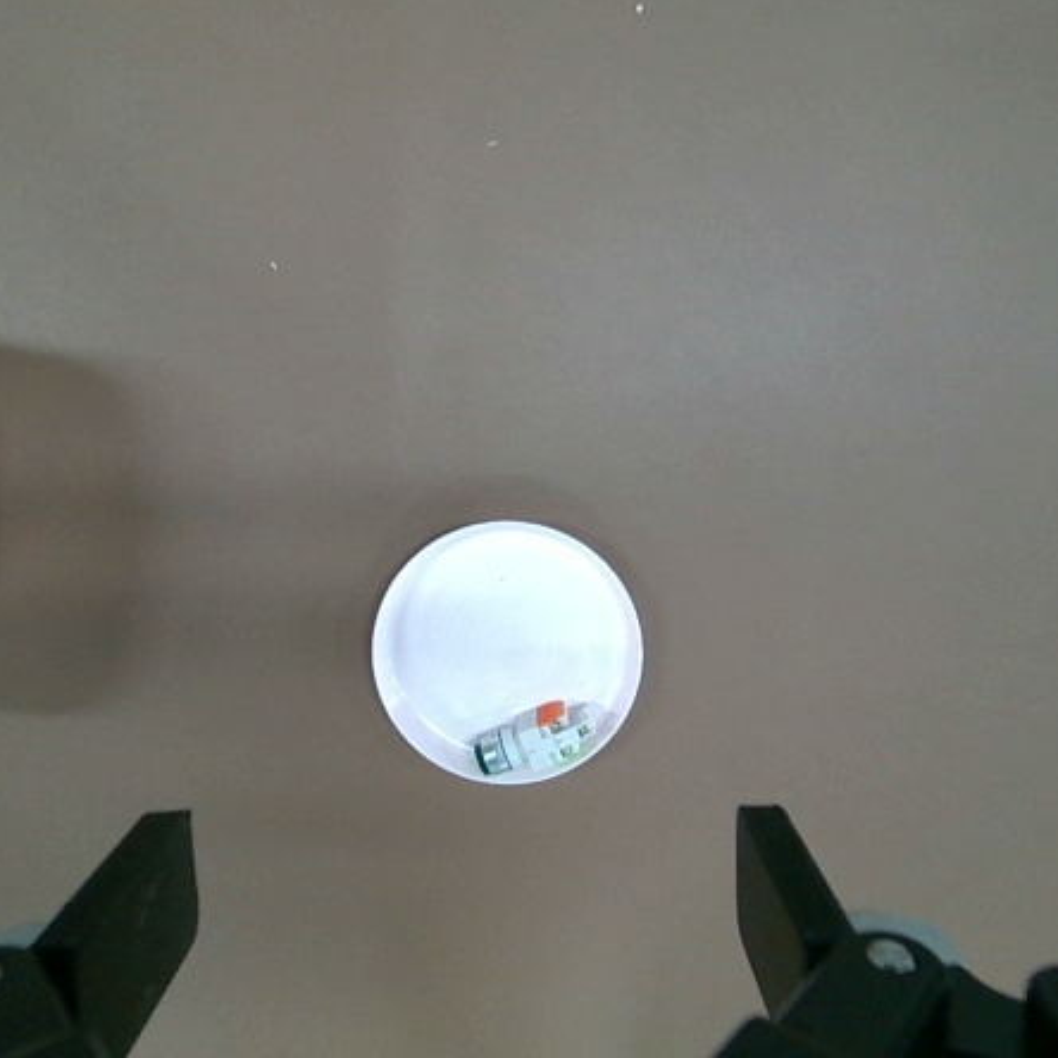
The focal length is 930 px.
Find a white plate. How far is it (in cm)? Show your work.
Location: (503, 618)
Opposite edges: (372, 652), (642, 652)
Span in pixels = 642 − 372 = 270 px
Real span ≈ 18.6 cm
Distance from the camera = focal length × real span ÷ span in pixels = 930 × 18.6 ÷ 270 = 64.1 cm
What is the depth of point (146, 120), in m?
0.61
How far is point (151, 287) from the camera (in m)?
0.63
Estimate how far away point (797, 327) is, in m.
0.62
